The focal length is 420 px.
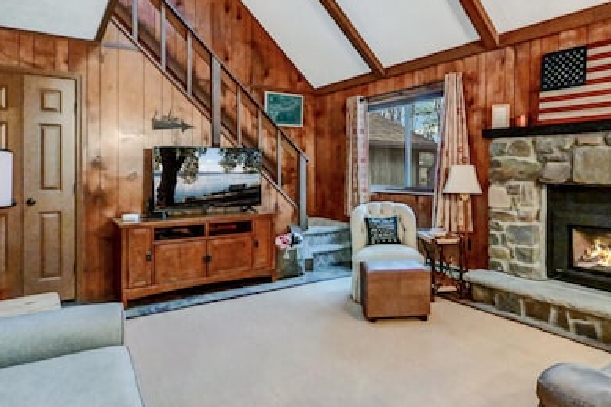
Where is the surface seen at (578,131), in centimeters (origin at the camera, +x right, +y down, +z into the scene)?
(216, -57, 307)

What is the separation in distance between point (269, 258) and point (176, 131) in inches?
65.9

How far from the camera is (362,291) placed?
3.60 meters

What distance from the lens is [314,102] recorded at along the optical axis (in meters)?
6.21

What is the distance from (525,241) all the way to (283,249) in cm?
244

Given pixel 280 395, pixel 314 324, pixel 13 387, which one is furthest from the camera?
pixel 314 324

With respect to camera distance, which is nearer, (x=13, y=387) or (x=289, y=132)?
(x=13, y=387)

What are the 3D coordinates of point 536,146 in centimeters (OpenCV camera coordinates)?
(199, -49, 339)

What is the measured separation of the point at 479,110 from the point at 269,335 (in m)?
2.83

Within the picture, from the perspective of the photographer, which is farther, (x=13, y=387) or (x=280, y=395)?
(x=280, y=395)

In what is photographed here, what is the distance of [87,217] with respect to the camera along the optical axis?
13.8 ft

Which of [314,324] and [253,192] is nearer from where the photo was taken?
[314,324]

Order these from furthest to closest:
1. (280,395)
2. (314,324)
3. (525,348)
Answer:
(314,324) → (525,348) → (280,395)

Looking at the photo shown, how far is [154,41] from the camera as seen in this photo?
517cm

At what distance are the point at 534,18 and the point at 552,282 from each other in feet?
7.44

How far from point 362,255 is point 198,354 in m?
1.56

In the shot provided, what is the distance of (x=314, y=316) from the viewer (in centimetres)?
352

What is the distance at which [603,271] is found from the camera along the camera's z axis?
316 cm

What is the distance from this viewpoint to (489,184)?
389cm

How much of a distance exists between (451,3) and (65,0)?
322 centimetres

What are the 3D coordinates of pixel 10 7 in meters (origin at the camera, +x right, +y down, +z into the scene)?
(-2.21, -1.50, 3.30)

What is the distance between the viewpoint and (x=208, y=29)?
5501mm

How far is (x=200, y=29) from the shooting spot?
215 inches
